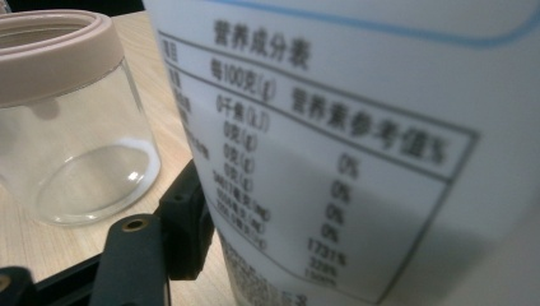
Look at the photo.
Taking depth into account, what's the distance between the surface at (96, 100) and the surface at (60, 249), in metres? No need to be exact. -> About 0.08 m
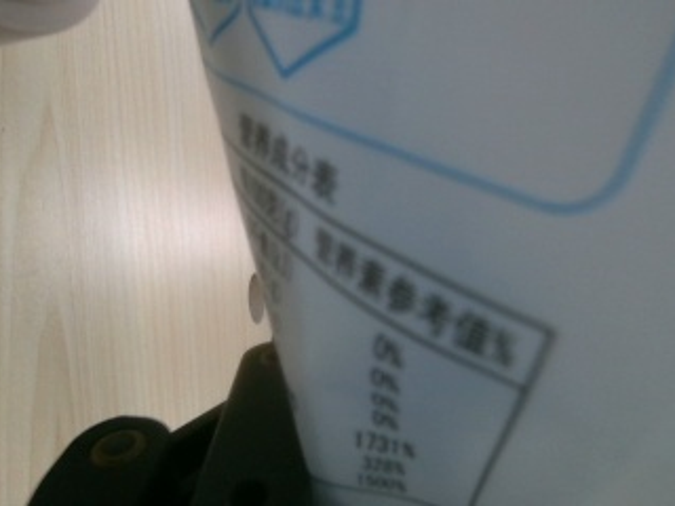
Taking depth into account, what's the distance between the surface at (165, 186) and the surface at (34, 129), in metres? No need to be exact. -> About 0.11 m
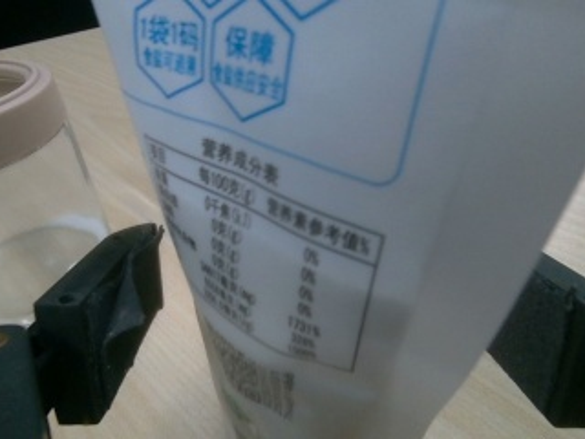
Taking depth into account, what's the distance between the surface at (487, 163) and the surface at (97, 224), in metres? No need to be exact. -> About 0.18 m
